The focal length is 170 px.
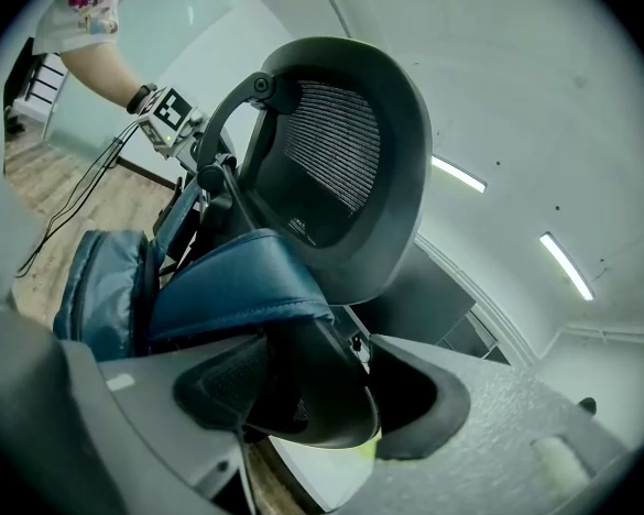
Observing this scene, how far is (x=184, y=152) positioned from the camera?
0.714ft

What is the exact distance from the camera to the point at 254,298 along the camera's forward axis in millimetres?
82

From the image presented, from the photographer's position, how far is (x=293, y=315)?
0.08 metres

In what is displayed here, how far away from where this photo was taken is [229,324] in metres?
0.08

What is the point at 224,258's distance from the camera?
0.285 feet

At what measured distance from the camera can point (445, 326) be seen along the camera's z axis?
38.4 cm

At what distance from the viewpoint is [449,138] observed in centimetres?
180.9
